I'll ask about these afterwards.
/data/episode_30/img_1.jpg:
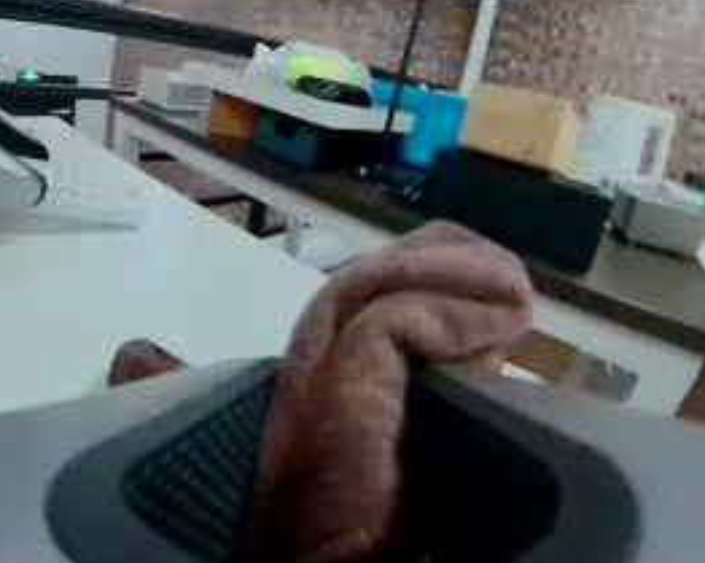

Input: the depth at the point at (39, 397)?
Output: about 135 millimeters
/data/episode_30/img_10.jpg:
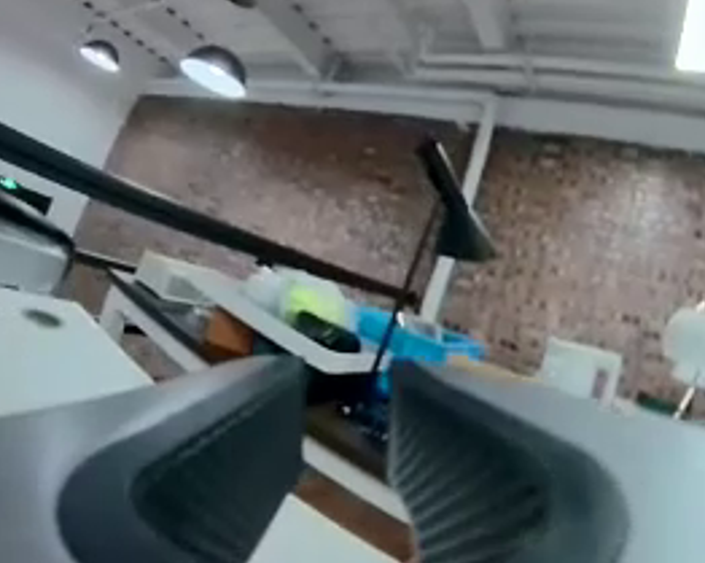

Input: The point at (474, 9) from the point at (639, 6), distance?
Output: about 1038 millimeters
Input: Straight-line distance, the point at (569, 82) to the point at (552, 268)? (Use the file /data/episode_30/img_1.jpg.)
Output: about 2235 millimeters
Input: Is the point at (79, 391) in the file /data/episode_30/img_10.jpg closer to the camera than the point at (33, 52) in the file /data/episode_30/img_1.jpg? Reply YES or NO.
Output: YES
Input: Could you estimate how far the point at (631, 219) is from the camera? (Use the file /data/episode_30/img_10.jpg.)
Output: about 2275 millimeters
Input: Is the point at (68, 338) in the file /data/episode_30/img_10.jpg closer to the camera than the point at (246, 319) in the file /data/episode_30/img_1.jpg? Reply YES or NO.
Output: NO
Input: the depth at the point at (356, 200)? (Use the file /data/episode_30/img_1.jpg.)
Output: about 483 millimeters
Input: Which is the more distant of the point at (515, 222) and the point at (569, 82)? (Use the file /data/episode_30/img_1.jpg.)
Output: the point at (569, 82)
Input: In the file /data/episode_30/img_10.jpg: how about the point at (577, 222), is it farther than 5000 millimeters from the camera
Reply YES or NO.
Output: NO
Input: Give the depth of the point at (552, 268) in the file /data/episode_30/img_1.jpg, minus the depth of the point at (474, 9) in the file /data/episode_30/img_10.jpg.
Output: -1632 millimeters
